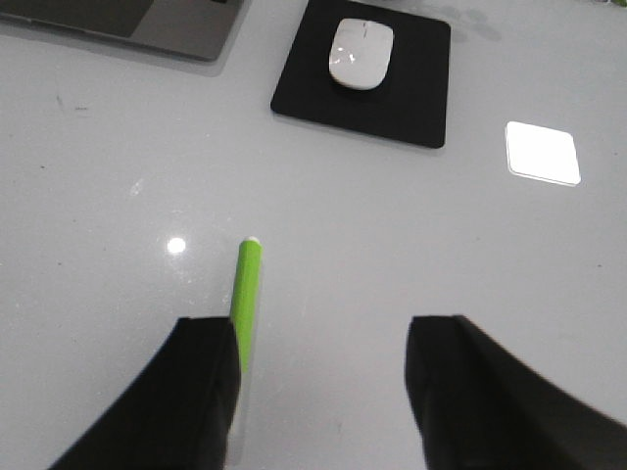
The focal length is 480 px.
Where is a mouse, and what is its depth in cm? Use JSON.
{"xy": [360, 53], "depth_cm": 46.8}
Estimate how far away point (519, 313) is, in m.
0.356
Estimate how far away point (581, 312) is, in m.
0.363
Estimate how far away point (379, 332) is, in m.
0.334
